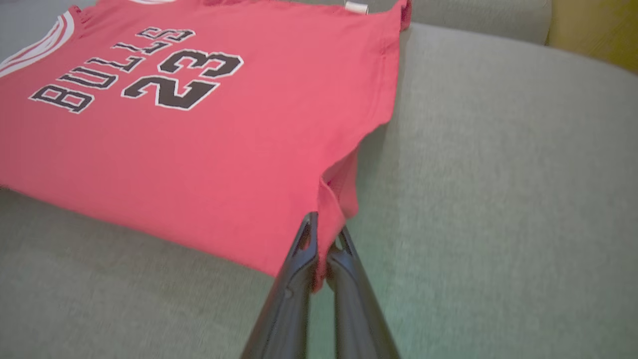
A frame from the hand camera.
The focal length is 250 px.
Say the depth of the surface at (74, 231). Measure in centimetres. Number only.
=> 18.5
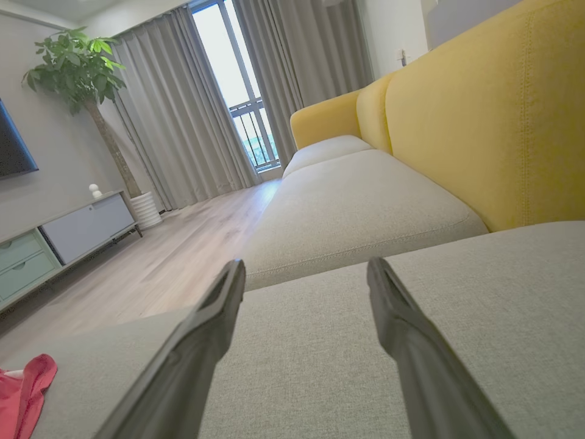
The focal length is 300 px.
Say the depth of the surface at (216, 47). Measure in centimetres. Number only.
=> 353.6
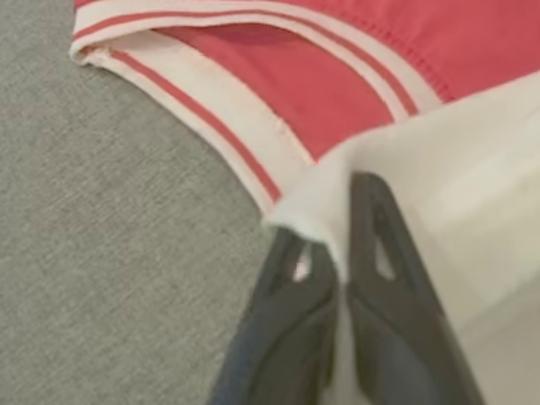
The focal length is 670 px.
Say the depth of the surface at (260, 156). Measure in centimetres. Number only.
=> 20.1
